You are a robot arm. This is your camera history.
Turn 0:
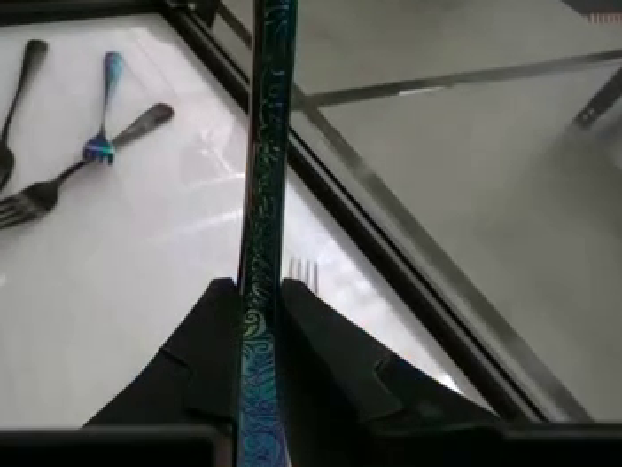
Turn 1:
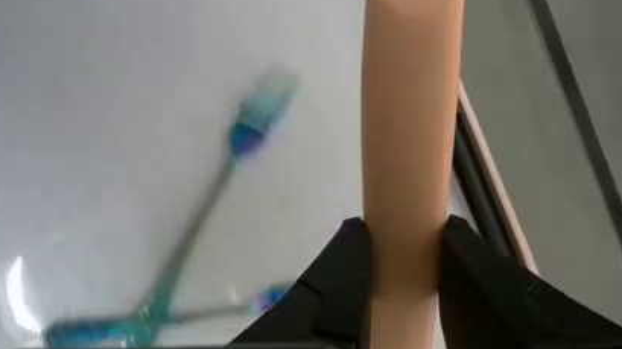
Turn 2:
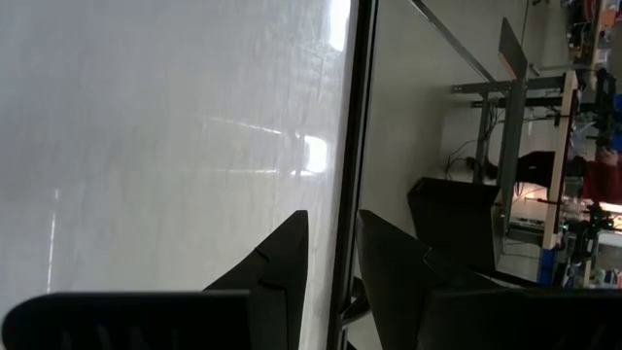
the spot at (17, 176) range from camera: 0.18 m
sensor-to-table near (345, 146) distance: 0.39 m
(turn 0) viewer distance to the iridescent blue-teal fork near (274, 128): 0.09 m
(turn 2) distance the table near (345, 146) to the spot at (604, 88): 2.97 m
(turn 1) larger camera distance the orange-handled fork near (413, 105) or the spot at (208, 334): the spot at (208, 334)
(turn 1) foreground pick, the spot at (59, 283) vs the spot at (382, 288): the spot at (382, 288)
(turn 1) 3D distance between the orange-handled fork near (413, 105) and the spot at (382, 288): 0.04 m
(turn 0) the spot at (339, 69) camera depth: 2.39 m
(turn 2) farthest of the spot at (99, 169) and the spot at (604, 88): the spot at (604, 88)
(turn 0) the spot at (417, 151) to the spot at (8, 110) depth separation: 1.82 m
